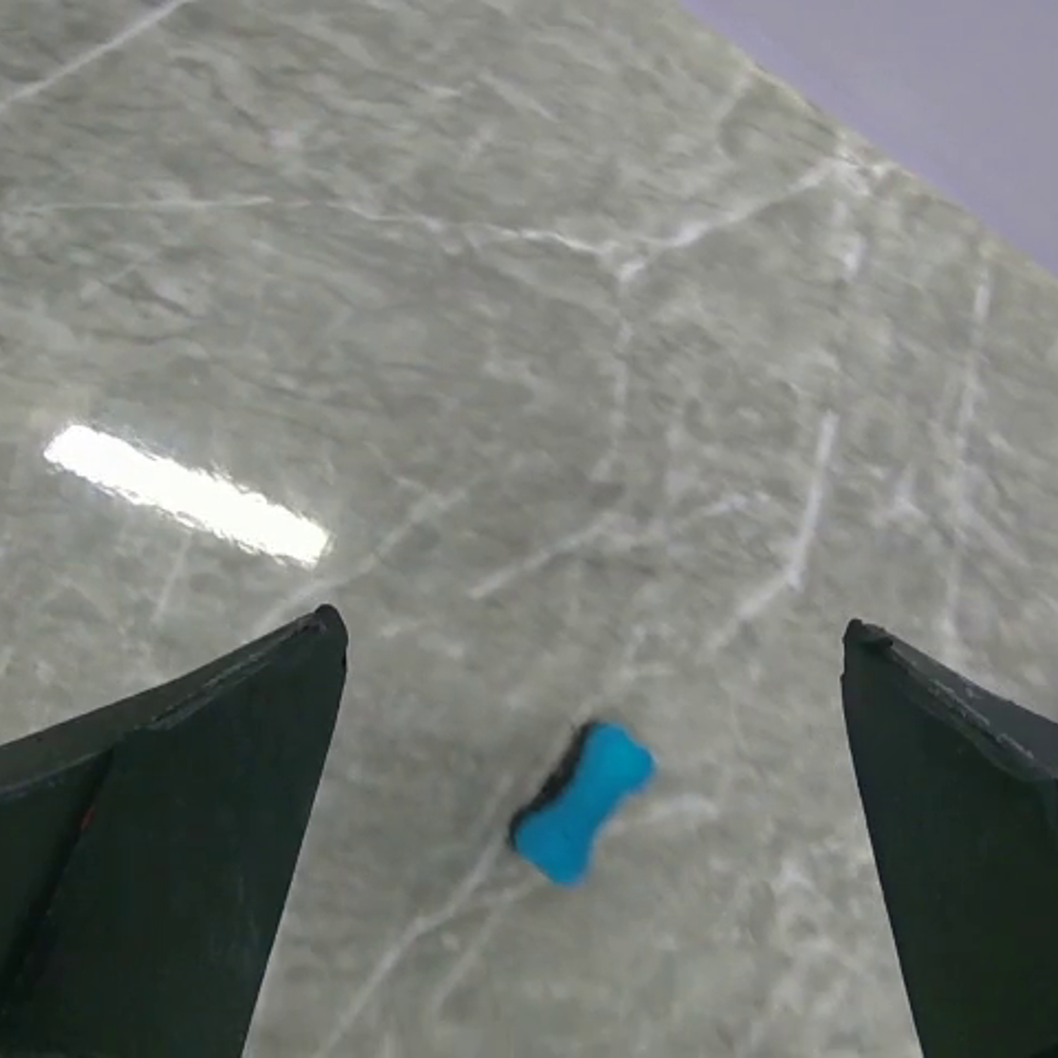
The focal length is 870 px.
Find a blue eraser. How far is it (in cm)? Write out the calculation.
Location: (607, 765)
Opposite edges: (535, 865), (631, 734)
Apparent span = √((631 − 535)² + (865 − 734)²) = 162 px
Actual span ≈ 7.3 cm
Depth = focal length × actual span ÷ apparent span = 870 × 7.3 ÷ 162 = 39.2 cm
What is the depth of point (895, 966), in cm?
48.0
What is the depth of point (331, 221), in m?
0.387
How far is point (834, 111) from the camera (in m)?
0.501
